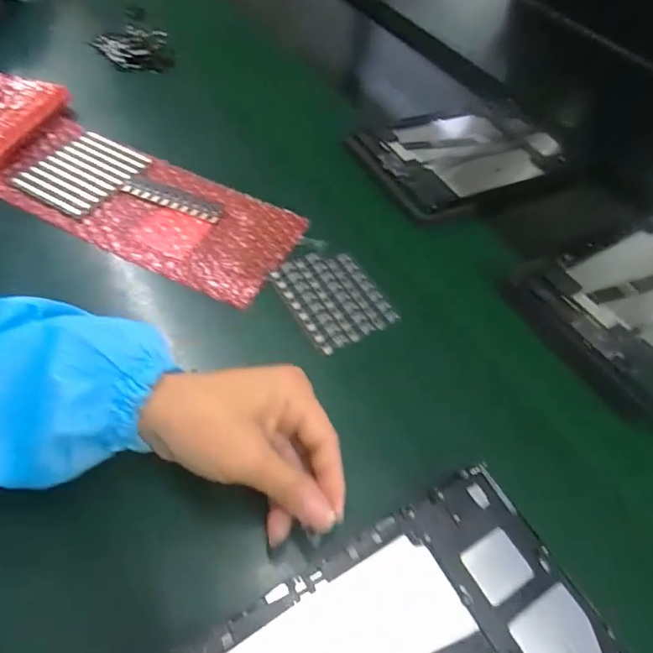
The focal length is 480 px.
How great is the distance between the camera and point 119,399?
0.757ft

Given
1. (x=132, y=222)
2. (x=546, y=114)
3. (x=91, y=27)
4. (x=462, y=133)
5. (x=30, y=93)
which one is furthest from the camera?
(x=546, y=114)

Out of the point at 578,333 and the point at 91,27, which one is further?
the point at 91,27

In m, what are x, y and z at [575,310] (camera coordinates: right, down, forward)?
(0.200, -0.012, 0.383)

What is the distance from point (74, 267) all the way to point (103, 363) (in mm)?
209

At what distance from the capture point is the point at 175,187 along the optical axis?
44.8 cm

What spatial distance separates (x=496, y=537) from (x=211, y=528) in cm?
16.4

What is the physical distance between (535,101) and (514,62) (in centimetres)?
8.5

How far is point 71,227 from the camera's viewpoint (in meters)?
0.41

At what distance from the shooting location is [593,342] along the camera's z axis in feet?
1.20

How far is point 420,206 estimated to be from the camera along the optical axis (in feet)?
1.52

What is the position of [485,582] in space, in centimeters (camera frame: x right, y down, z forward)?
(8.5, 13.7, 25.5)

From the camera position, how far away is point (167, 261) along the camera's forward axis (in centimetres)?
39.7

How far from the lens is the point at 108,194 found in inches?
17.03

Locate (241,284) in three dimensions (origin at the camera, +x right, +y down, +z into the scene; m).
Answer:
(-0.069, -0.034, 0.386)

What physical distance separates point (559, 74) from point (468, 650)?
2.967 feet

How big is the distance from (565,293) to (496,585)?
24.1 cm

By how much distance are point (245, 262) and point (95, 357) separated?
0.608ft

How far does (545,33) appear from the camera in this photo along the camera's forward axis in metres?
0.79

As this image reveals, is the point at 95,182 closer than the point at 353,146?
Yes

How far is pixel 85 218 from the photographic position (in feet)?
1.34

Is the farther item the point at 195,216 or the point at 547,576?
the point at 195,216

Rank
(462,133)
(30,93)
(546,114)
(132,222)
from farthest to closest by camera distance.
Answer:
(546,114)
(462,133)
(30,93)
(132,222)
